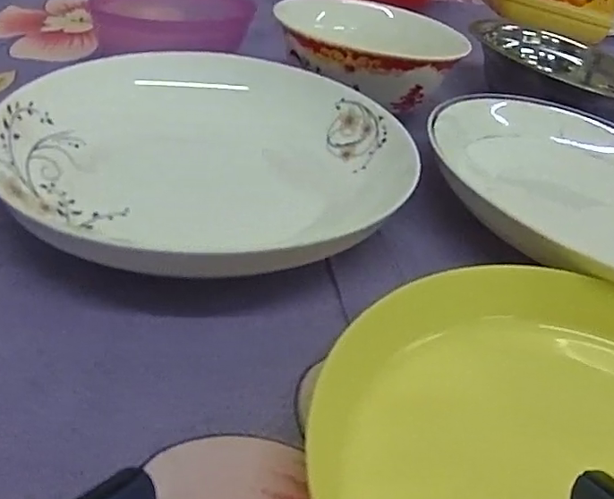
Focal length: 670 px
depth from camera for the spot at (67,47)
Report lengths in inches.
16.5 inches.
distance from camera to the spot at (141,125), in inches?
12.1 inches.
How far away does the spot at (457,115) sit from the point where this was shot, in inches?
13.2 inches.
Please determine how far apart the spot at (141,125) and the spot at (67,47) are. Report lengths in inches.
6.3 inches.
how far away is the spot at (225,388) from the spot at (609,102)
Report lengths in inches.
12.1 inches.
the camera and the spot at (609,102) less than 30 inches apart?
Yes.
